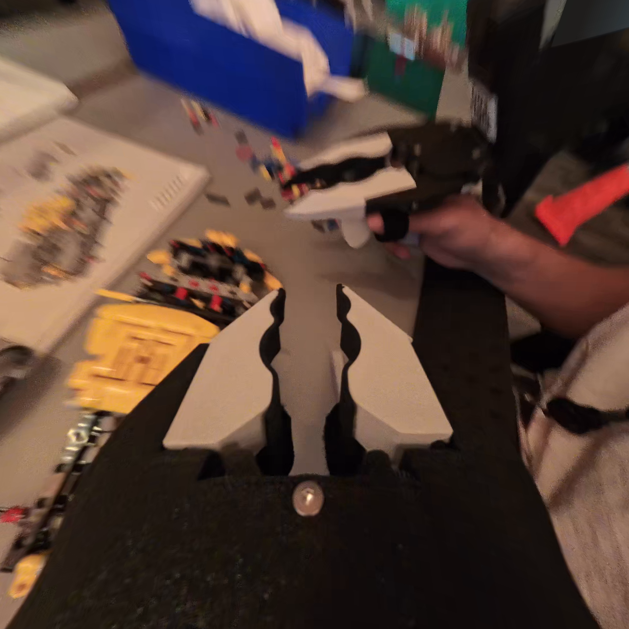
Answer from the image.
farther one between the blue bin near (221, 65) and the open instruction booklet near (85, 211) = The blue bin
the partly built lego car near (191, 299) camera distance = 21.3 cm
camera depth of the green bin near (405, 78) = 65.9 cm
sensor-to-point (275, 294) distance = 12.4 cm
